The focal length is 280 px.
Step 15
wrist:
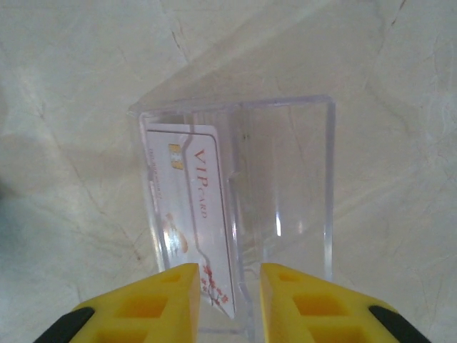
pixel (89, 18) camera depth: 13.4 cm
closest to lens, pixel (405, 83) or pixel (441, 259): Pixel (405, 83)
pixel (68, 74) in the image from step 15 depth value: 14.0 cm
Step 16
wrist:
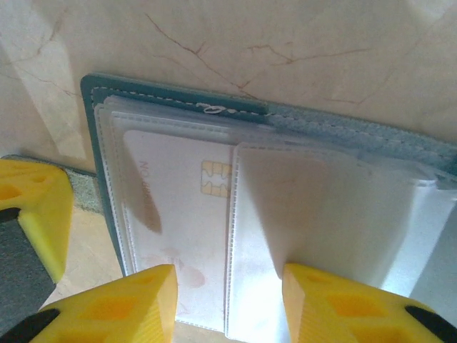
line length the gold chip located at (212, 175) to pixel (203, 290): 5.0 cm
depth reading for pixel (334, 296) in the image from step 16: 6.9 cm
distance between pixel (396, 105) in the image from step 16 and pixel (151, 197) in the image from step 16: 7.2 cm
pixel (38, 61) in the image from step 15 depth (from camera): 13.8 cm
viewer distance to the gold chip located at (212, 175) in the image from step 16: 7.9 cm
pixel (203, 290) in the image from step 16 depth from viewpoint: 10.4 cm
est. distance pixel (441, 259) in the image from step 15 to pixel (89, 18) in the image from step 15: 24.9 cm
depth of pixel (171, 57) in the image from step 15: 14.0 cm
